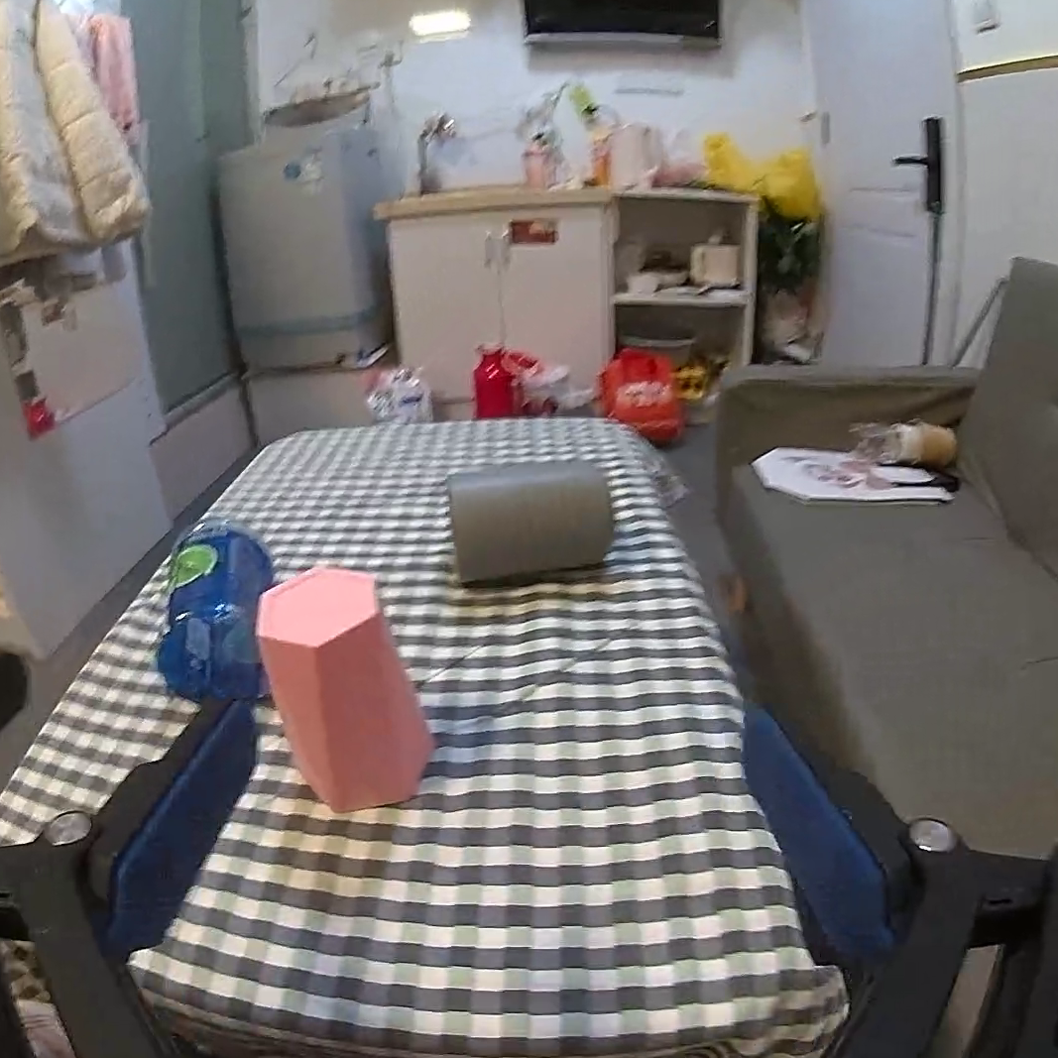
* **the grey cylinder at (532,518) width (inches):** 2.7
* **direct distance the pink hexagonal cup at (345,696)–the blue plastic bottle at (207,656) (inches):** 4.3
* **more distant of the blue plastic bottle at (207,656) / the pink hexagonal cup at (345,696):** blue plastic bottle
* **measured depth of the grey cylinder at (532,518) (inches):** 14.5
